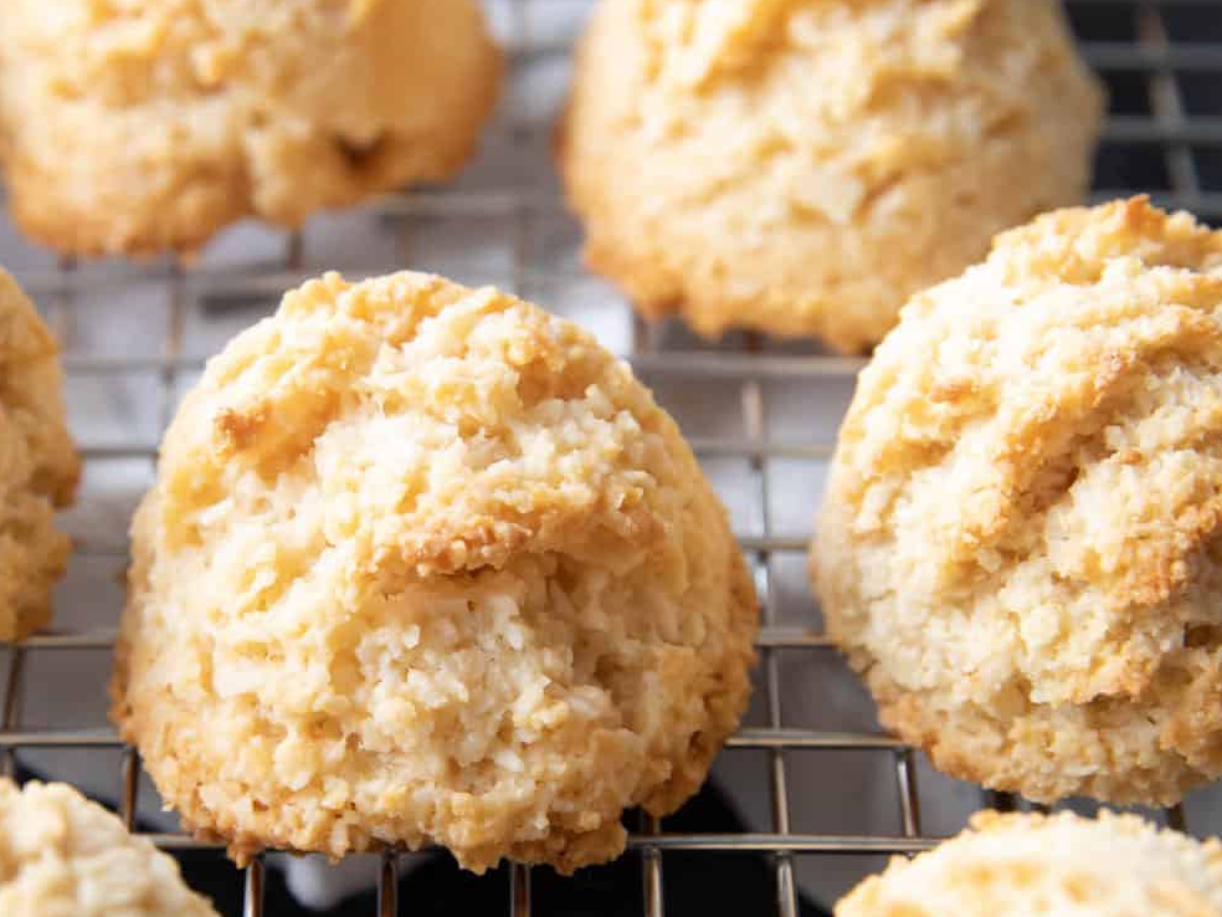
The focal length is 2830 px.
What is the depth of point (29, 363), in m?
0.226
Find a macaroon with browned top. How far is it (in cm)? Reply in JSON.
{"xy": [427, 588], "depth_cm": 20.5}
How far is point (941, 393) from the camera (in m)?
0.214
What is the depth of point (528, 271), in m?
0.263
